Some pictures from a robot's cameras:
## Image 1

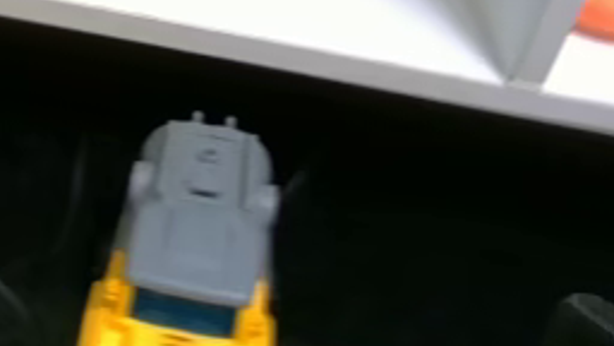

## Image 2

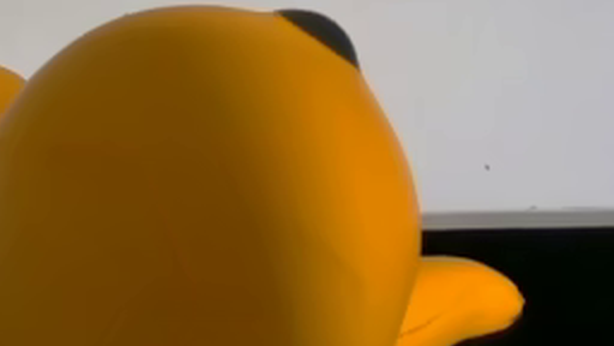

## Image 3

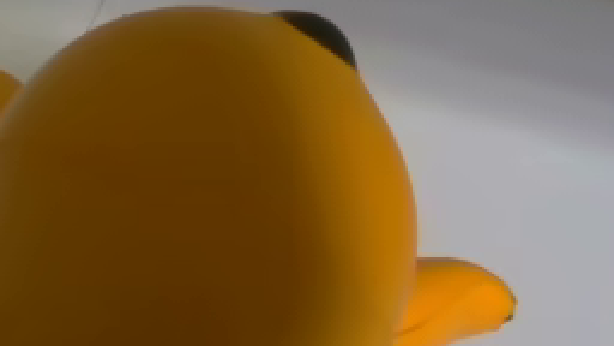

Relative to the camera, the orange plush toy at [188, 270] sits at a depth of 2.8 in.
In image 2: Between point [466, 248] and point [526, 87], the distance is 3.7 in.
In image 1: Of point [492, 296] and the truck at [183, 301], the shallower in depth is the truck at [183, 301].
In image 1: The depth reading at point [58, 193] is 13.1 in.
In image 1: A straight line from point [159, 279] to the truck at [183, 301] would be 0.4 in long.
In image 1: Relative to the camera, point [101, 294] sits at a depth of 9.3 in.
